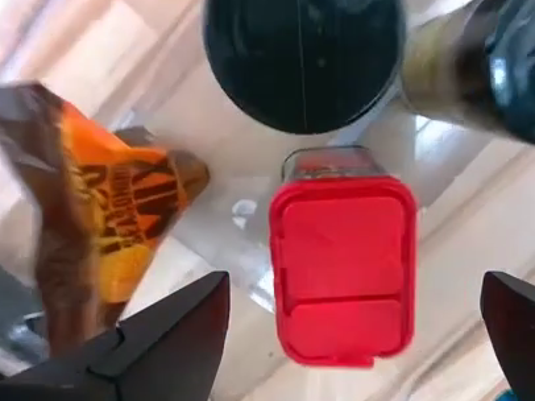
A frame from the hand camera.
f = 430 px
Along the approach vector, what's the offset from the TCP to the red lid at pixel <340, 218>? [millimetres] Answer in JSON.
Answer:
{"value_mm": 24}
